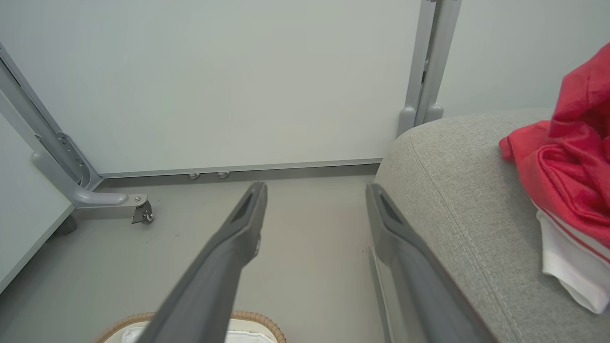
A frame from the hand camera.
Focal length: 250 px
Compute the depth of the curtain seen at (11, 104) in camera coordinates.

no curtain in this image

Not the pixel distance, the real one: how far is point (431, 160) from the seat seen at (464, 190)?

63 millimetres

